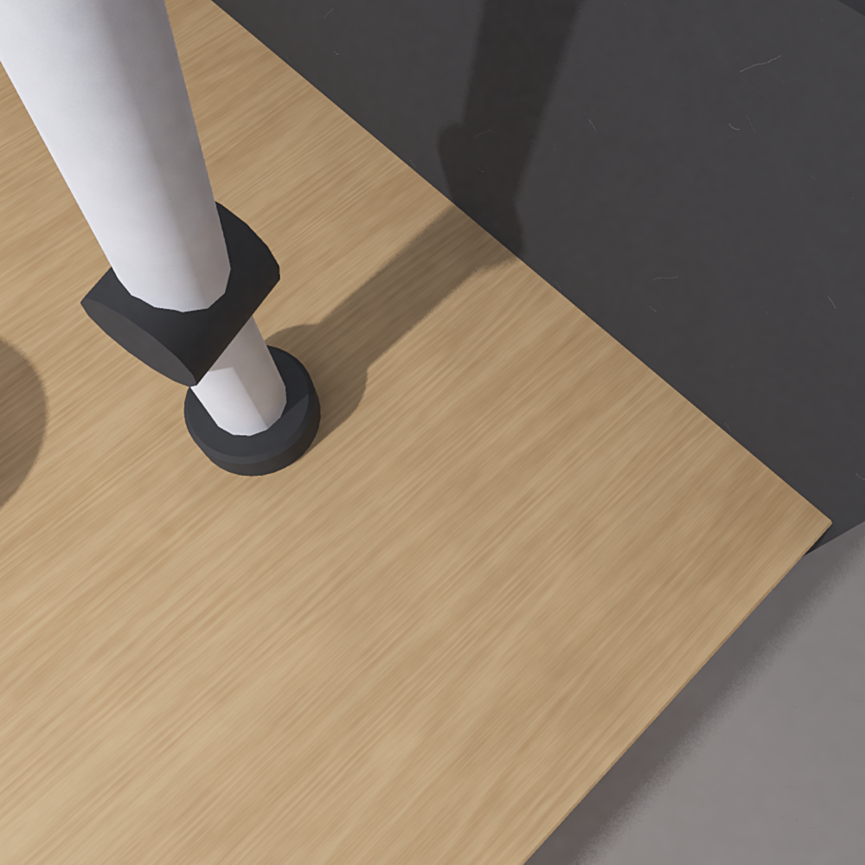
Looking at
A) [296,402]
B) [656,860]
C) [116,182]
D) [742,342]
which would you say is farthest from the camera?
[656,860]

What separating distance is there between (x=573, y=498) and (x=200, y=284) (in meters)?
0.31

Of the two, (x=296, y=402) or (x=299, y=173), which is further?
(x=299, y=173)

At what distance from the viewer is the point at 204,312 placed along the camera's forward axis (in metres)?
0.41

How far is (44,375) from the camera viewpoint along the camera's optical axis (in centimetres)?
62.6

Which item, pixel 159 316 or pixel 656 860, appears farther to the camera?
pixel 656 860

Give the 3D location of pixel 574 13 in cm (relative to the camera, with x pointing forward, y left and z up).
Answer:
(42.6, -7.8, 22.9)

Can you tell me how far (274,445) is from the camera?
1.837 ft

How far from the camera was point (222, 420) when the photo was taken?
1.780 feet

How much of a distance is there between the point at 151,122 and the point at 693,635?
454 millimetres

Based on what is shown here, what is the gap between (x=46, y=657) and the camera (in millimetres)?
541

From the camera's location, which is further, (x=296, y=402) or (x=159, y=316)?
(x=296, y=402)

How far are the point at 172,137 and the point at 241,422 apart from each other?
0.890ft

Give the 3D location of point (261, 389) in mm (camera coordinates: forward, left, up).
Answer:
(521, 114, 29)

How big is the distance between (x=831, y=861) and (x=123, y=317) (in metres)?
1.19

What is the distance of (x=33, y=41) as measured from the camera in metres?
0.23

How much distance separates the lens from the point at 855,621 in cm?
121.2

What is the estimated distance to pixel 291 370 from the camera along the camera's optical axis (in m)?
0.58

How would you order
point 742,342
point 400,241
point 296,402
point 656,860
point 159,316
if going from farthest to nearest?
point 656,860
point 400,241
point 296,402
point 742,342
point 159,316

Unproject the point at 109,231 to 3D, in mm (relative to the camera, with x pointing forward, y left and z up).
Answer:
(334, 138, 86)

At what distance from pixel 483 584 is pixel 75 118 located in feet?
1.29

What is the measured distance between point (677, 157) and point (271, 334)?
1.120 ft

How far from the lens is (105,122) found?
26.6 cm
